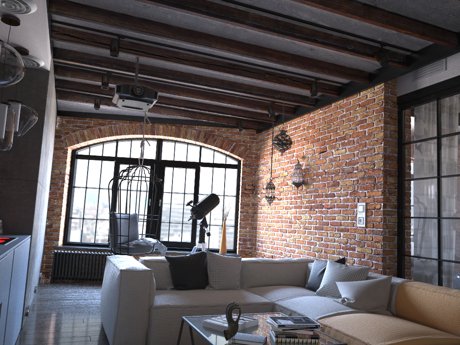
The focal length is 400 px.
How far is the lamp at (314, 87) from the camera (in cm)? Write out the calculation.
Edges: (312, 81), (314, 96)
Real span ≈ 18.1 cm
Span in pixels = sqrt((314 - 312)^2 + (96 - 81)^2) = 15 px
Distance = focal length * real span / span in pixels = 400 * 18.1 / 15 = 482.7 cm
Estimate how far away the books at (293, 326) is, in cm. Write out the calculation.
Edges: (268, 324), (321, 327)
Real span ≈ 31.0 cm
Span in pixels = sqrt((321 - 268)^2 + (327 - 324)^2) = 53 px
Distance = focal length * real span / span in pixels = 400 * 31.0 / 53 = 234.0 cm
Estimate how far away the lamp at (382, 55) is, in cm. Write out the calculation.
Edges: (380, 44), (389, 62)
Real span ≈ 17.5 cm
Span in pixels = sqrt((389 - 380)^2 + (62 - 44)^2) = 20 px
Distance = focal length * real span / span in pixels = 400 * 17.5 / 20 = 350.0 cm
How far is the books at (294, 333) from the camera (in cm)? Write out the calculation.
Edges: (270, 331), (319, 335)
Real span ≈ 28.6 cm
Span in pixels = sqrt((319 - 270)^2 + (335 - 331)^2) = 49 px
Distance = focal length * real span / span in pixels = 400 * 28.6 / 49 = 233.5 cm
